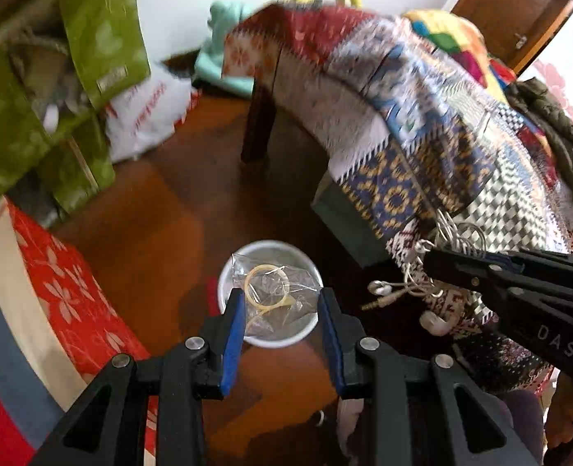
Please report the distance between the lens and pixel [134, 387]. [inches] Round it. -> 2 inches
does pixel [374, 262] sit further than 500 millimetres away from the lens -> yep
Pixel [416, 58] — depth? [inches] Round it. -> 10 inches
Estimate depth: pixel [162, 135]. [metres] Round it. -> 0.67 metres
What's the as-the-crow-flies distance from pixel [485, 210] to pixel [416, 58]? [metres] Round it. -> 0.24 metres
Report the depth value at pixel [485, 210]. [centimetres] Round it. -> 29 centimetres
